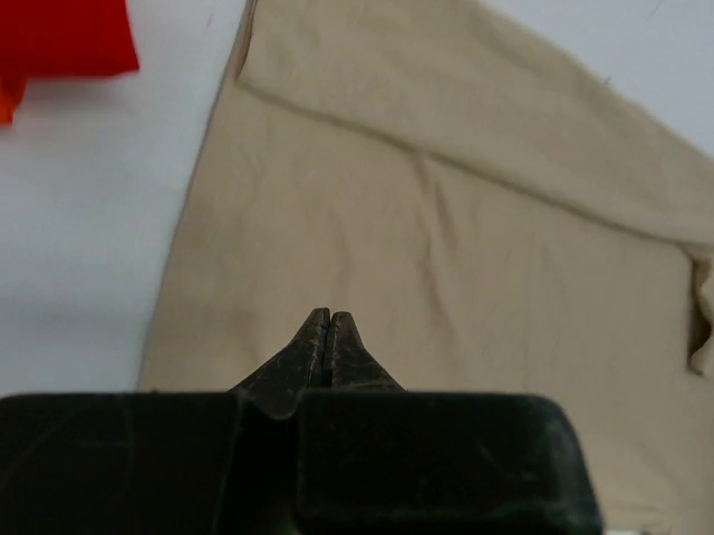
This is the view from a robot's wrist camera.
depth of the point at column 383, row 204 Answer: 25.8 centimeters
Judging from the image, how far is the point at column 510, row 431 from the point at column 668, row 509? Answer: 44.9 centimeters
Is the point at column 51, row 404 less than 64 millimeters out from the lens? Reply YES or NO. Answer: YES
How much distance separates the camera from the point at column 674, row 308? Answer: 36.6 centimeters
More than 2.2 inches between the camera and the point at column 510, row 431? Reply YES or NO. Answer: NO
